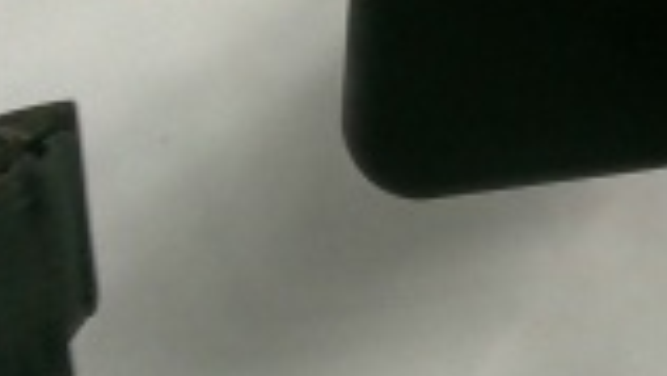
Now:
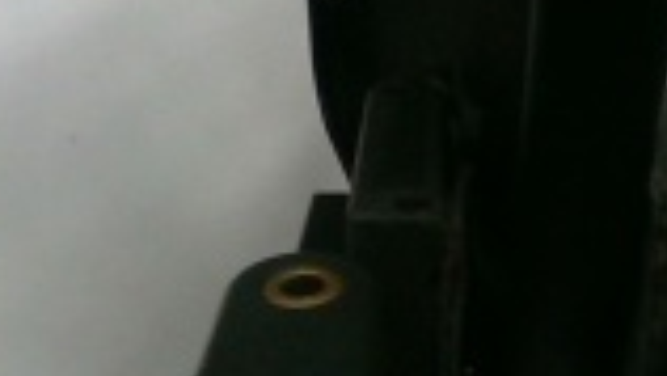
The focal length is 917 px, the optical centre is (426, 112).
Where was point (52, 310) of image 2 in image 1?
[153, 295]
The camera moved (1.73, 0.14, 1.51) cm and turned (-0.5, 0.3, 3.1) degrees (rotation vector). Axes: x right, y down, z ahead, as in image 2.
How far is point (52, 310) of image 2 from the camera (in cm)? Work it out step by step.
In image 1: (153, 295)
Lens distortion: small
With the camera's turn undone = (153, 295) rotated by (0.5, -0.3, -3.1) degrees = (158, 302)
Parallax in x = 158 − 52 = 106 px
Pixels from centre = 158 − 426 = -268 px
Depth = (focal length × move right − pixels from centre × move ahead) / parallax = (917 × 1.73 − (-268) × 1.51) / 106 = (1586.41 − (-404.68)) / 106 = 1991.09 / 106 = 18.8 cm
